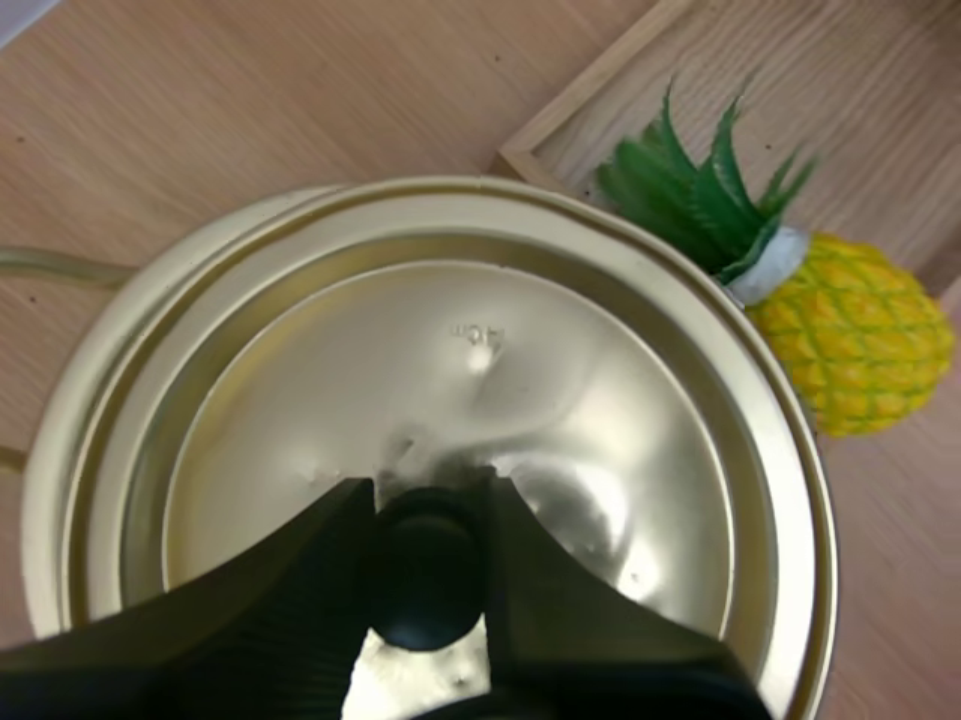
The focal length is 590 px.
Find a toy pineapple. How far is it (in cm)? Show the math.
Pixel: (862, 344)
Endpoints: (655, 122), (918, 406)
Size in pixels = √((918 − 655)² + (406 − 122)²) = 387 px
True size ≈ 11.8 cm
Depth = focal length × true size / size in pixels = 590 × 11.8 / 387 = 18.0 cm
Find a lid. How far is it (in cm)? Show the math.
Pixel: (395, 333)
Endpoints: (61, 382), (819, 469)
Size in pixels = √((819 − 61)² + (469 − 382)²) = 763 px
True size ≈ 17.5 cm
Depth = focal length × true size / size in pixels = 590 × 17.5 / 763 = 13.5 cm
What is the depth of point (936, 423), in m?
0.245
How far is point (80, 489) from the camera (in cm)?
13.2
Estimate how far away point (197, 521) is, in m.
0.140
